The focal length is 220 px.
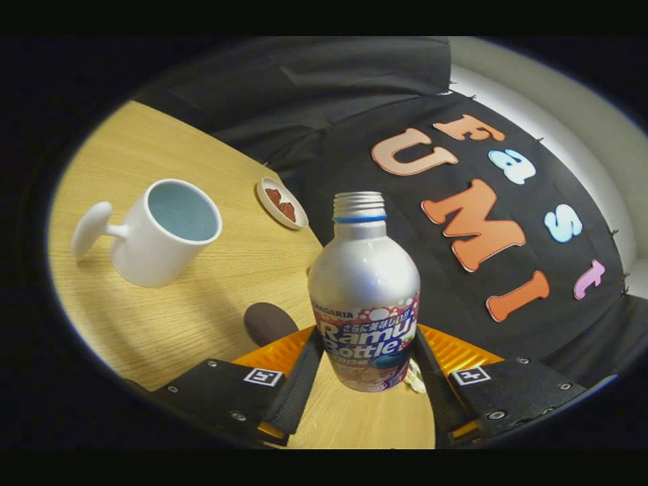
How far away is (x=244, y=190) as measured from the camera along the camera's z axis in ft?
1.60

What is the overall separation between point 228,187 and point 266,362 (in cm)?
41.9

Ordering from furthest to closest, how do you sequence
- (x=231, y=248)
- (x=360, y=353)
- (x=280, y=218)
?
(x=280, y=218)
(x=231, y=248)
(x=360, y=353)

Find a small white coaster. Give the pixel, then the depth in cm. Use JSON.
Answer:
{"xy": [281, 202], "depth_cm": 61.3}

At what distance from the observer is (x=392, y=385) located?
4.84 inches

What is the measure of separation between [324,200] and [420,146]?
1.477ft

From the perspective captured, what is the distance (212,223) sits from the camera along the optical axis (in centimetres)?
19.7

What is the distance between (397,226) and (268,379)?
731mm

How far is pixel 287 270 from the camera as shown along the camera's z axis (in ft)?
1.50

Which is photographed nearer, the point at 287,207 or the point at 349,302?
the point at 349,302

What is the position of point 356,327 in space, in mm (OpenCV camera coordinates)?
(15, 50, 104)

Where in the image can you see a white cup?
[163, 233]

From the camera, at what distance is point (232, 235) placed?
35.6cm

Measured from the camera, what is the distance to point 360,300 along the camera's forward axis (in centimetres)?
10.0

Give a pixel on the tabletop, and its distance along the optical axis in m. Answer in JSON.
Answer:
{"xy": [194, 310], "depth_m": 0.203}

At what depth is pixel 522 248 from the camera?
52.0cm

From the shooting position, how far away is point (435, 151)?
692 mm

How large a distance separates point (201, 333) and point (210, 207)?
14.8 centimetres

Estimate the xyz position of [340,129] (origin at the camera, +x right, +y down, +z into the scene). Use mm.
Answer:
(47, -544, 807)

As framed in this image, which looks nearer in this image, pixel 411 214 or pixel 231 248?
pixel 231 248
